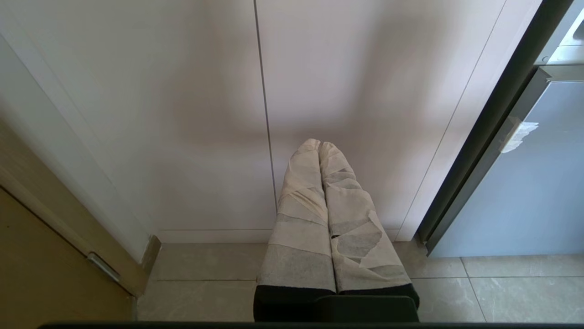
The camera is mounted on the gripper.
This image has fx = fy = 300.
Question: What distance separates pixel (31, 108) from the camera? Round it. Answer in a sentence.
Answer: That's 60 centimetres.

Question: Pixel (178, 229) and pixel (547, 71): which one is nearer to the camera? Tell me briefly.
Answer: pixel (547, 71)

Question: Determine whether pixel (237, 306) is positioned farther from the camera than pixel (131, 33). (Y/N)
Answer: Y

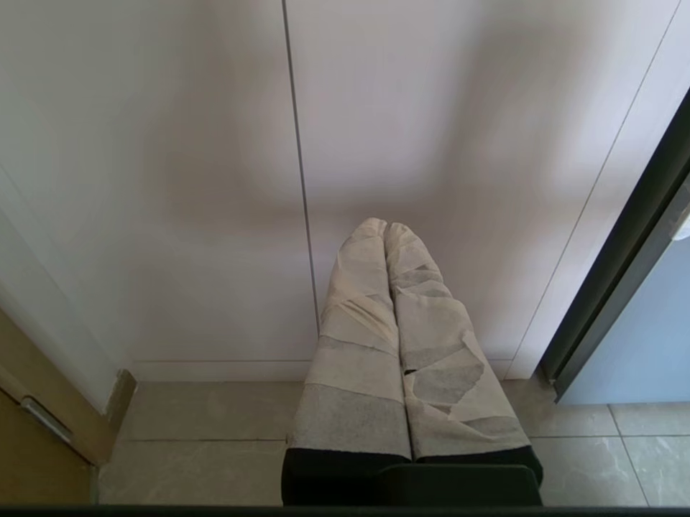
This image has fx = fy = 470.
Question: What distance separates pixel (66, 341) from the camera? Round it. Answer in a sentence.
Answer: That's 87 centimetres.

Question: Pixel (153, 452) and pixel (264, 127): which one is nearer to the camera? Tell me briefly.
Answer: pixel (264, 127)

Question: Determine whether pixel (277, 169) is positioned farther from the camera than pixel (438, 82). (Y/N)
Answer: Y

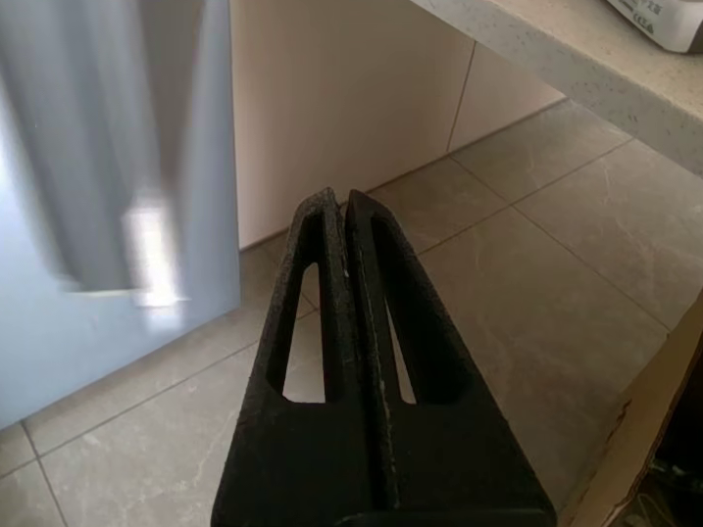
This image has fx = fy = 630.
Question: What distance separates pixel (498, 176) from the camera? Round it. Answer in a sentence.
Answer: That's 163 centimetres.

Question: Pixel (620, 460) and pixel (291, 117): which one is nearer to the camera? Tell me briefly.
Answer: pixel (620, 460)

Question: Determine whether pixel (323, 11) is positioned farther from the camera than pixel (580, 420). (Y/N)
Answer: N

